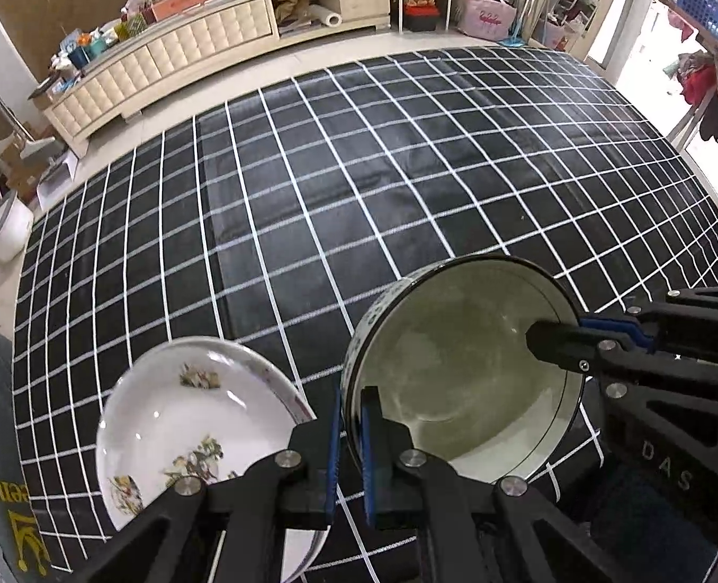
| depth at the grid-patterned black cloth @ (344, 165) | 312 mm |
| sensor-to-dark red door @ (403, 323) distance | can't see any dark red door |
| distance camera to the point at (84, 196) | 336 mm |
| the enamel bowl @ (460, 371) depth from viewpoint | 150 mm |
